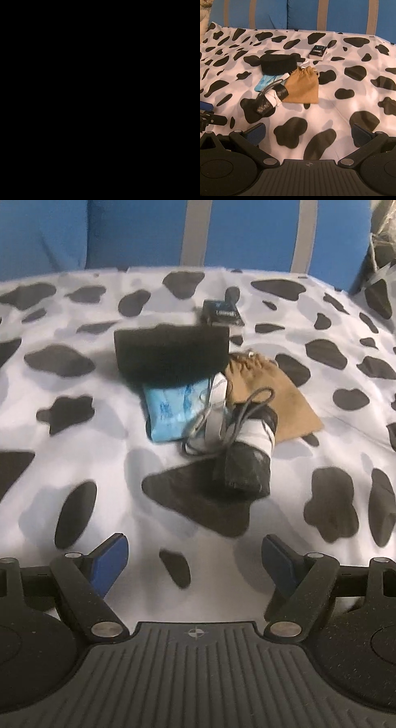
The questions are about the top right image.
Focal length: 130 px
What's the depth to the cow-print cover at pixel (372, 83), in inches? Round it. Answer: 14
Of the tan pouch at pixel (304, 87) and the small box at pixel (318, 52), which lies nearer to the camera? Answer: tan pouch
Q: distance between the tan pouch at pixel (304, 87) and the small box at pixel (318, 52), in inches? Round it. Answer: 7
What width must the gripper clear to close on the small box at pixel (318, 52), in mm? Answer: 55
